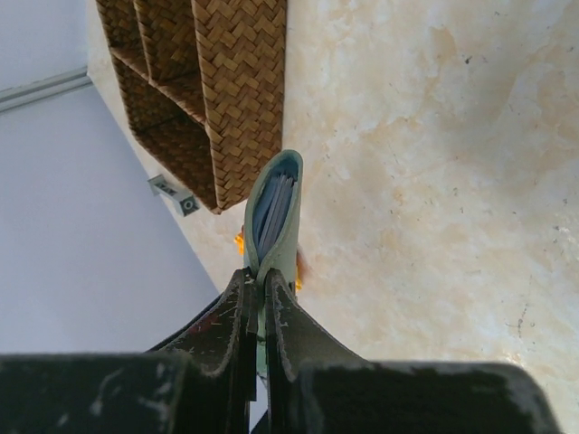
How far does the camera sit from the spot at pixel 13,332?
about 27.0 inches

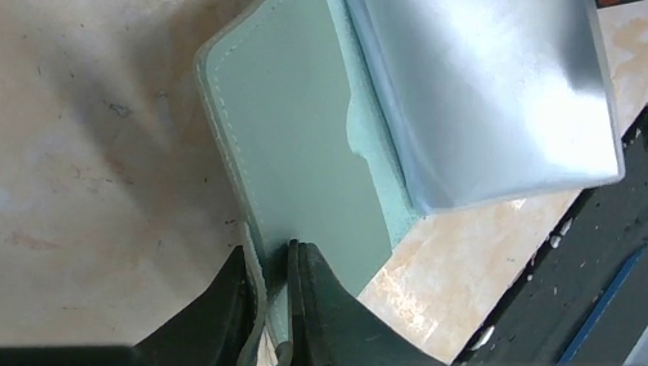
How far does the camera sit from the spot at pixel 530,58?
about 6.7 inches

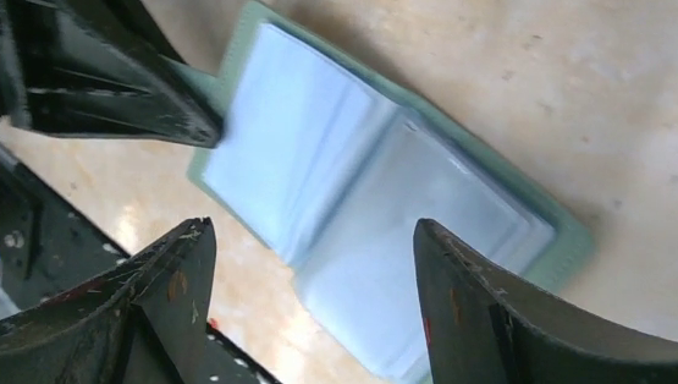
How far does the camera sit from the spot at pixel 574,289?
about 7.3 inches

